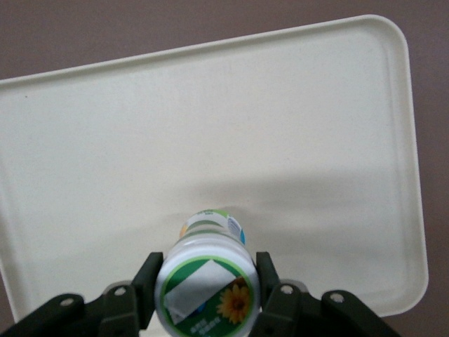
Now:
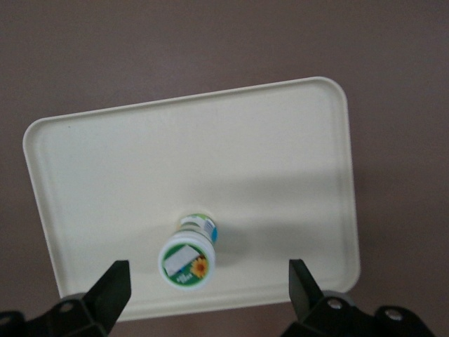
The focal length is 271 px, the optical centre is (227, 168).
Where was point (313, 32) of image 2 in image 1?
out of view
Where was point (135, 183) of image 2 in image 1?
[121, 171]
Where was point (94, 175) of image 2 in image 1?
[63, 162]
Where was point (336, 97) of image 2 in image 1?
[392, 45]
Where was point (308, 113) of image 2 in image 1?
[354, 67]
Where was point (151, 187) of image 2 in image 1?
[143, 175]
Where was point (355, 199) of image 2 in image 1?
[418, 182]
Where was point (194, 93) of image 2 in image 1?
[199, 44]
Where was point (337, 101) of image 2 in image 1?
[394, 50]
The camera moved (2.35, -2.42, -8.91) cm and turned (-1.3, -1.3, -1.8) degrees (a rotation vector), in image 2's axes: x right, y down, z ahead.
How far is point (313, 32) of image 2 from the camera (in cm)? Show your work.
Same point in image 1: out of view, so can't triangulate
Depth ≈ 30.8 cm
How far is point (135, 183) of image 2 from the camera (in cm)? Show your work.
Same point in image 1: (121, 171)
Lens distortion: small
With the camera's turn undone = (121, 171) rotated by (1.3, 1.3, 1.8) degrees = (128, 162)
Disparity in y = 162 - 183 = -21 px
Pixels from centre = 162 - 168 = -6 px
Depth = (focal length · move down - pixels from centre · move ahead) / disparity = (271 · (-2.42) - (-6) · (-8.91)) / (-21) = (-655.82 - 53.46) / (-21) = -709.28 / (-21) = 33.8 cm
